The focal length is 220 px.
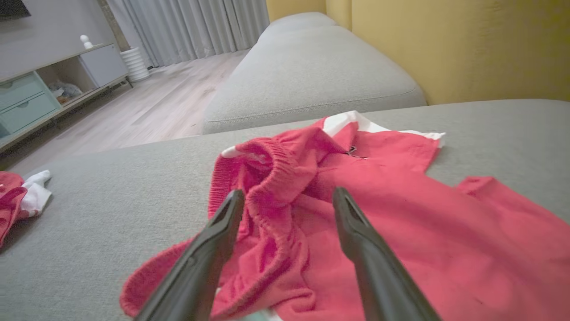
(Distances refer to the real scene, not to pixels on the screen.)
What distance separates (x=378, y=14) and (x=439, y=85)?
0.523m

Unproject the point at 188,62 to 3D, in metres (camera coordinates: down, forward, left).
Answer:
(-1.733, 3.231, 1.448)

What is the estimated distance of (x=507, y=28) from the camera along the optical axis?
0.338 metres

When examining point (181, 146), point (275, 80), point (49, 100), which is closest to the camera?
point (181, 146)

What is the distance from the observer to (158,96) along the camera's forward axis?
2064mm

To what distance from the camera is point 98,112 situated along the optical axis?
204.5 cm

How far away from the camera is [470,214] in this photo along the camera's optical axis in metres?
0.134

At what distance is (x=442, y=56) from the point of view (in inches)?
17.70

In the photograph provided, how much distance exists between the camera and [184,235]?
19.9cm

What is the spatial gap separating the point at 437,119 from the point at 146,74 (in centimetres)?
348.0

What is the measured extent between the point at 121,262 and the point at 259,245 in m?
0.137

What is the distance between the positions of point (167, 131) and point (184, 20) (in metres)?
2.617

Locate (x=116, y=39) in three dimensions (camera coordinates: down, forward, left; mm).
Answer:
(-1707, 2576, 2059)

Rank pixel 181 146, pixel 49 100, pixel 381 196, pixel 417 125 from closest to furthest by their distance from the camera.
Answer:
pixel 381 196 → pixel 417 125 → pixel 181 146 → pixel 49 100

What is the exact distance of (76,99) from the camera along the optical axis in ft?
6.415

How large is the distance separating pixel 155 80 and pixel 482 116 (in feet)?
10.600

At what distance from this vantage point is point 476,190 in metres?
0.164

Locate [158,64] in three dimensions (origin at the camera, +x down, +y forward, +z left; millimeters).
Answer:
(-1792, 3374, 1980)

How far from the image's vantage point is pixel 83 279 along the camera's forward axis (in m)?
0.183

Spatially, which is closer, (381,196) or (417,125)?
(381,196)

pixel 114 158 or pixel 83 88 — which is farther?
pixel 83 88

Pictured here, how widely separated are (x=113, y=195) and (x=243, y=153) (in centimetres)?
21.8
